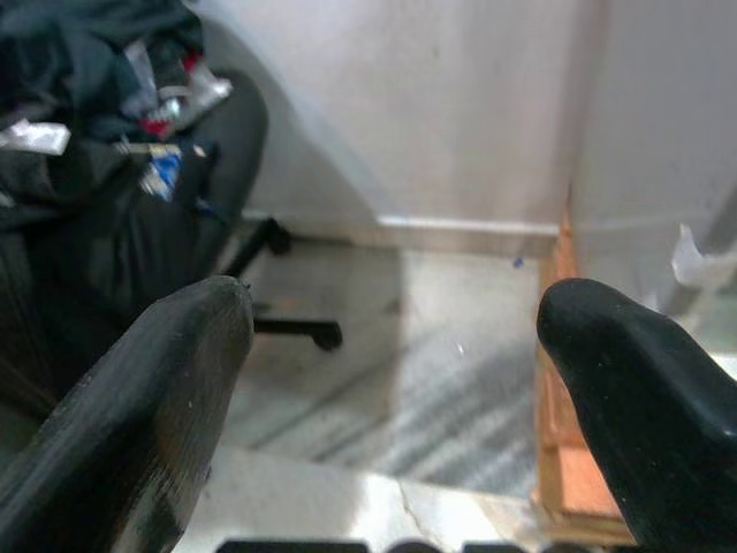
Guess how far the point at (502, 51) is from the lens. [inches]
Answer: 25.5
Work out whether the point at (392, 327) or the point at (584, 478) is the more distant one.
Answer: point at (392, 327)
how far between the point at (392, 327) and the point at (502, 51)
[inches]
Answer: 19.9
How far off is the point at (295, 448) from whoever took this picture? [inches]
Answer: 31.8
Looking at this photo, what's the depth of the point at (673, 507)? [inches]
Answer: 2.6
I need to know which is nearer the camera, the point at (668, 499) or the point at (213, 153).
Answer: point at (668, 499)
